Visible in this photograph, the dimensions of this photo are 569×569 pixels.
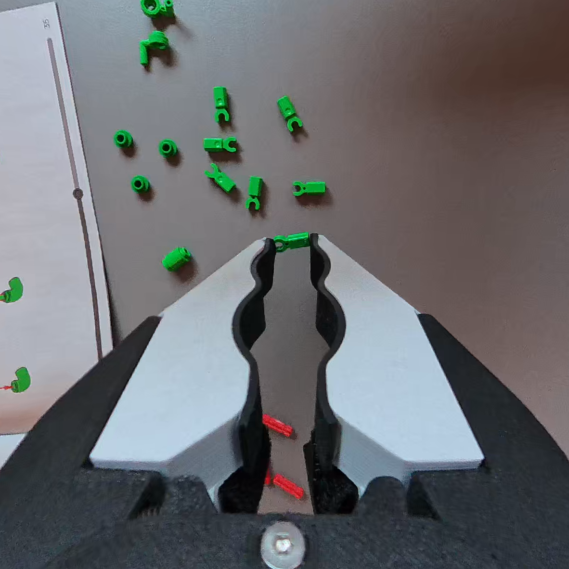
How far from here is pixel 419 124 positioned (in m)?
0.162

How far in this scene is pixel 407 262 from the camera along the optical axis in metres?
0.170

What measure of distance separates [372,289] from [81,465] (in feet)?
0.245

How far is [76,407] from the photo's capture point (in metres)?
0.075

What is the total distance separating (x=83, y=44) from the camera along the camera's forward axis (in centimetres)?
17.1

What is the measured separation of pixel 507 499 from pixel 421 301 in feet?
0.393

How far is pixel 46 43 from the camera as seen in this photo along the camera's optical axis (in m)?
0.172

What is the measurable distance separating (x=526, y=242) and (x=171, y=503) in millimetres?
168

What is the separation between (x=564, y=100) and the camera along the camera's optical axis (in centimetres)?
15.5

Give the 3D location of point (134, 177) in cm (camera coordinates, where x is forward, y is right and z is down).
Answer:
(17.3, -6.6, -4.8)

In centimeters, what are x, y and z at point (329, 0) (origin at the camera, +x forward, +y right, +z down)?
(15.8, 1.9, -11.9)

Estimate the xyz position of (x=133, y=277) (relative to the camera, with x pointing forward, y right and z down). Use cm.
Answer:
(18.4, -7.0, -0.4)

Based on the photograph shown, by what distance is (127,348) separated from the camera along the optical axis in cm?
8.8

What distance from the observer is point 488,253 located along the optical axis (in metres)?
0.166

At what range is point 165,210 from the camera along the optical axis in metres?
0.178

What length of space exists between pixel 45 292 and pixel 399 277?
0.542 feet
